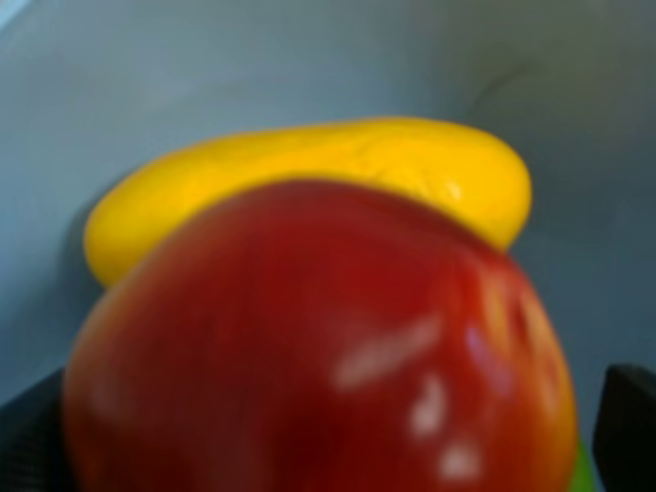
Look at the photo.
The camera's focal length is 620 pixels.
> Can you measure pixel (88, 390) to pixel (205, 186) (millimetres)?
Approx. 72 millimetres
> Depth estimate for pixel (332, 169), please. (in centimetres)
Approx. 16.2 centimetres
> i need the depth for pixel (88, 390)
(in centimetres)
Approx. 9.9 centimetres
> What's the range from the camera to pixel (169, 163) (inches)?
Approx. 6.5 inches
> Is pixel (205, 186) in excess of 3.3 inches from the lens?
Yes
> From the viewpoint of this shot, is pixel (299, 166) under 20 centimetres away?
Yes
